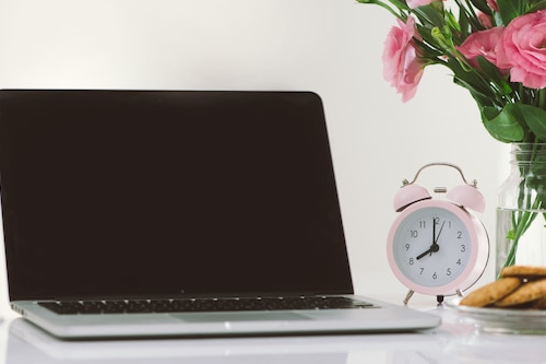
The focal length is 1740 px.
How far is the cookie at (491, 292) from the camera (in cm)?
140.3
